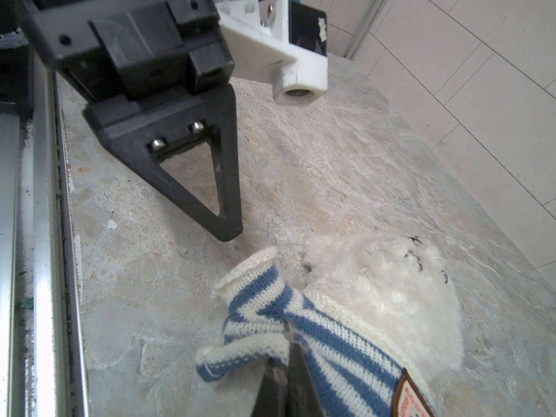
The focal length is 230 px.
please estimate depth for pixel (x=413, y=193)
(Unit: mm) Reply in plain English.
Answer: Pixel (x=413, y=193) appears at a camera distance of 424mm.
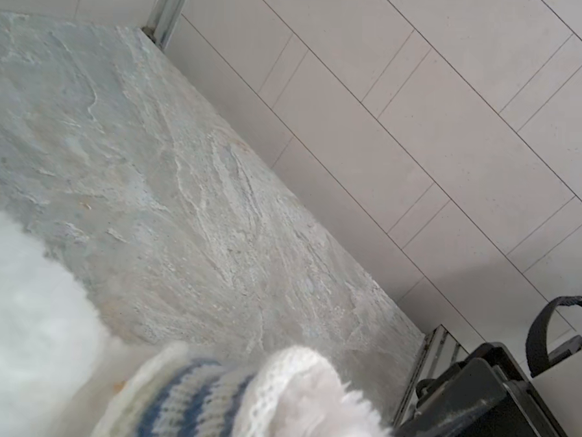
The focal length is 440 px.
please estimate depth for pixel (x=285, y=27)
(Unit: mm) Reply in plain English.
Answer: Pixel (x=285, y=27) appears at a camera distance of 762mm.
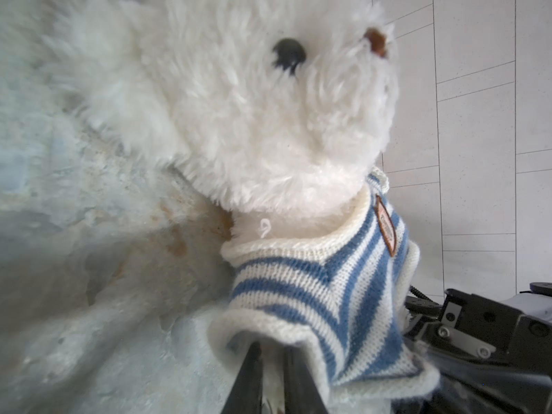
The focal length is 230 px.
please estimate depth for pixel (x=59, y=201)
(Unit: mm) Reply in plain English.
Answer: Pixel (x=59, y=201) appears at a camera distance of 83mm.
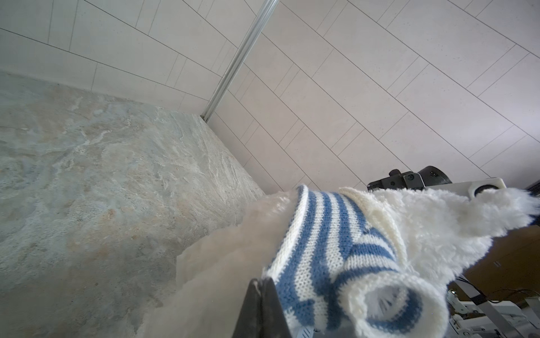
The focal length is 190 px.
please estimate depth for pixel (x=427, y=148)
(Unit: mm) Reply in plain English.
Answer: Pixel (x=427, y=148) appears at a camera distance of 614mm.
